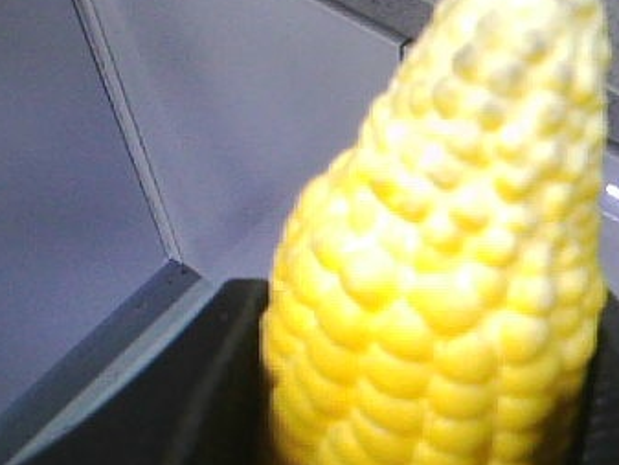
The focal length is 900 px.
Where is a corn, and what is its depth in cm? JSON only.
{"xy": [428, 328], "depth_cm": 9.1}
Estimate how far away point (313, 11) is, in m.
0.696
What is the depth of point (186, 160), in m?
1.062
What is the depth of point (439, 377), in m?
0.092
